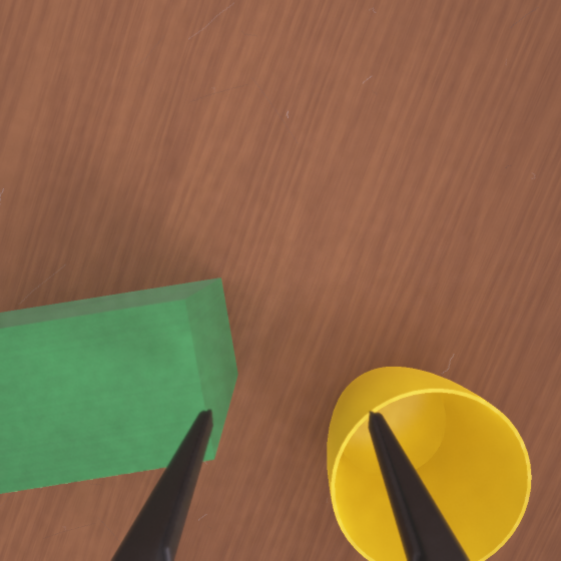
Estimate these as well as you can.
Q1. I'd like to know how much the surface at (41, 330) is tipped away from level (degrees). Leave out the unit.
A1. 0

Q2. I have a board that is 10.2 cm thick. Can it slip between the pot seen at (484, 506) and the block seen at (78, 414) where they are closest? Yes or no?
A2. No.

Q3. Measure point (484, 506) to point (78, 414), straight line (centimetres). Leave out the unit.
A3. 21.7

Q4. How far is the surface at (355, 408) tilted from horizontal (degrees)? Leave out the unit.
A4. 86

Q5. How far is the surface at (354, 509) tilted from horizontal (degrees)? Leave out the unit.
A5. 82

